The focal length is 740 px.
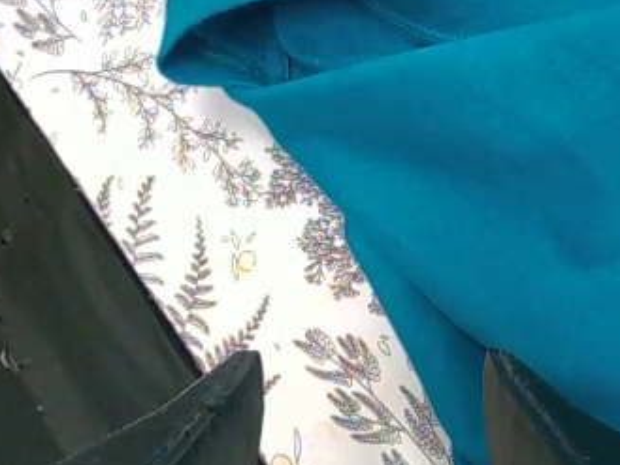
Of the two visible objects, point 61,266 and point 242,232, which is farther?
point 61,266

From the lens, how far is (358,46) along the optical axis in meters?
0.225

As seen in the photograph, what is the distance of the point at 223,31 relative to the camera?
0.245 meters

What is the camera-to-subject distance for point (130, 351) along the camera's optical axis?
0.941ft

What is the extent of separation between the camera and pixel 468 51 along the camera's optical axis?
0.609 ft

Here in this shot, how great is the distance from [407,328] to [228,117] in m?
0.114

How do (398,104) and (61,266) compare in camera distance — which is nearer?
(398,104)

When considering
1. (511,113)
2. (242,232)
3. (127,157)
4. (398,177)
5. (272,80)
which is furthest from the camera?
(127,157)

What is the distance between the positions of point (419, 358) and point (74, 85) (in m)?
0.195

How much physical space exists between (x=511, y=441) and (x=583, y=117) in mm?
96

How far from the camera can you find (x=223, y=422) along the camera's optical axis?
11.1 cm

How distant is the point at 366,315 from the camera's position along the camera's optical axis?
0.245m

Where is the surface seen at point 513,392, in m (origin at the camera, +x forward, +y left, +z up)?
(0.114, -0.032, -0.025)

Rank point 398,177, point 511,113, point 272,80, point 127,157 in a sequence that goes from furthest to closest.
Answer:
point 127,157
point 272,80
point 398,177
point 511,113

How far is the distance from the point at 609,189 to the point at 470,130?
38mm

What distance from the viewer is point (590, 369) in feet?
0.612

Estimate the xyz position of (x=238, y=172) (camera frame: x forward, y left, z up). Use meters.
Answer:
(0.278, 0.026, 0.022)

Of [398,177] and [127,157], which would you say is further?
[127,157]

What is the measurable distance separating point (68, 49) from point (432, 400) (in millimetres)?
220

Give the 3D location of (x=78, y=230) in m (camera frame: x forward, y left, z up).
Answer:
(0.310, 0.093, 0.000)

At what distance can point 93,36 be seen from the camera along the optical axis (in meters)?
0.323

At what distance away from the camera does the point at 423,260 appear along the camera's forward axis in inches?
8.25

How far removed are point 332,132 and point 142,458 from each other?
0.462 ft
